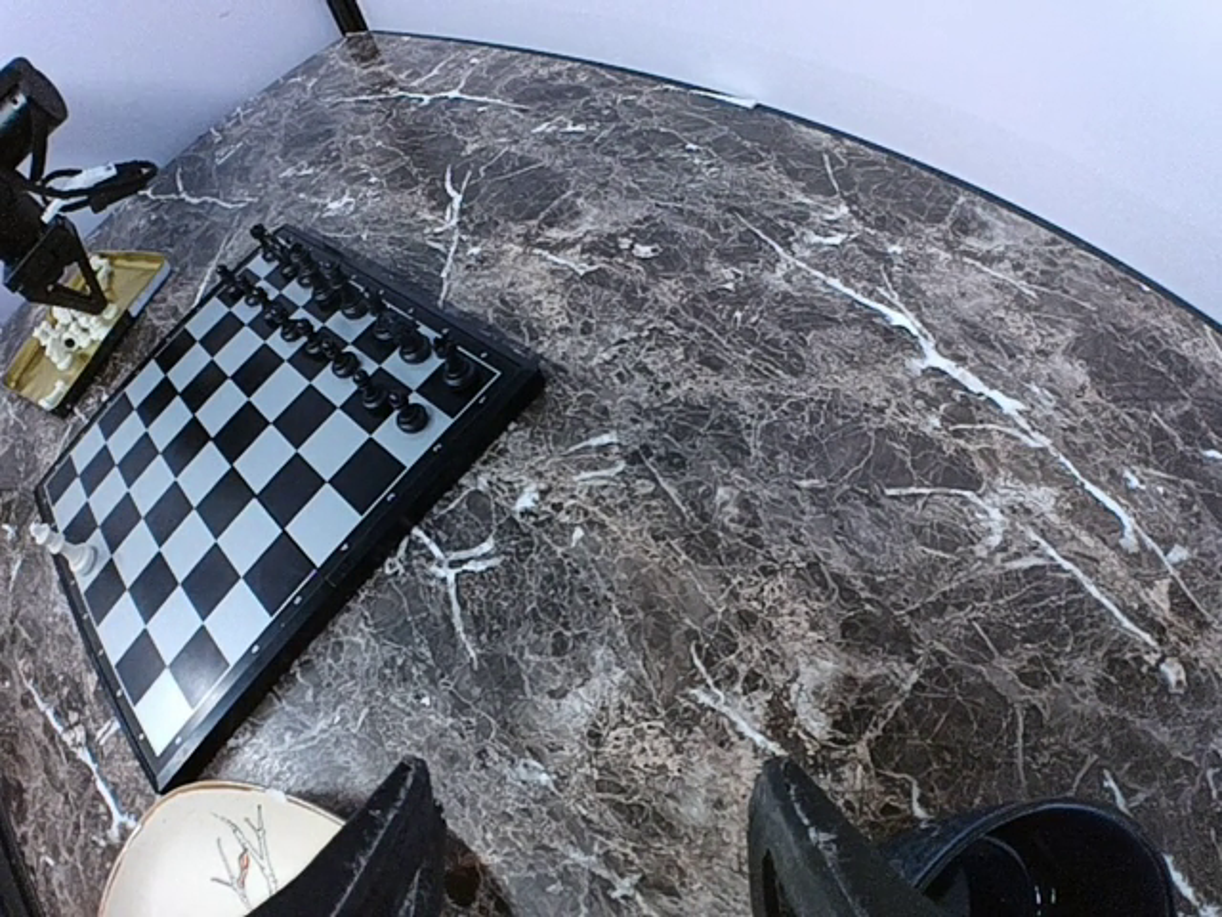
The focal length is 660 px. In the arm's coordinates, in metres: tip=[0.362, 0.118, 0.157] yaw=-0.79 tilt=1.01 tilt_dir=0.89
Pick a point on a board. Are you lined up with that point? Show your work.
Board: pixel (239, 488)
Spot straight below the gripper: (666, 808)
Error right in the picture ≈ -0.215 m
Error up in the picture ≈ 0.148 m
Picture right, in the arm's axes = (cos(yaw), sin(yaw)) = (cos(-0.79), sin(-0.79)) = (0.704, -0.710)
Picture up, in the arm's axes = (-sin(yaw), cos(yaw)) = (0.710, 0.704)
Move = error right · picture right + error up · picture up = -0.215 · (0.704, -0.710) + 0.148 · (0.710, 0.704) = (-0.046, 0.257) m
Target = tip + move = (0.362, 0.118) + (-0.046, 0.257) = (0.316, 0.375) m
Length of the move = √((-0.046)² + 0.257²) = 0.261 m
Lined up (within 0.02 m)? 0.261 ≥ 0.02, so no
